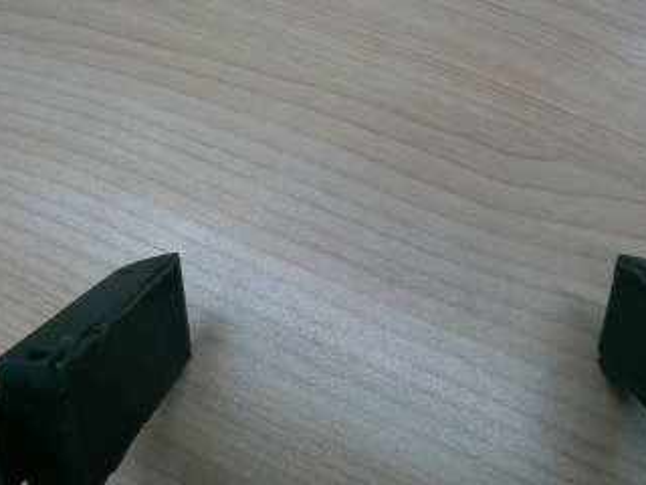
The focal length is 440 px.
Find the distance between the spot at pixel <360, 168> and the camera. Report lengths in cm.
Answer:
12 cm
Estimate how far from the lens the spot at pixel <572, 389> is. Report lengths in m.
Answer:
0.09 m
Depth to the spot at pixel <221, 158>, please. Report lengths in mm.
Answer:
124 mm
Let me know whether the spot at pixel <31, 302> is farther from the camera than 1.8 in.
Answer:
yes
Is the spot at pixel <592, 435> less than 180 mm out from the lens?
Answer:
yes
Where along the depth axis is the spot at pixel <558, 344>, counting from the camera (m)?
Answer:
0.09 m
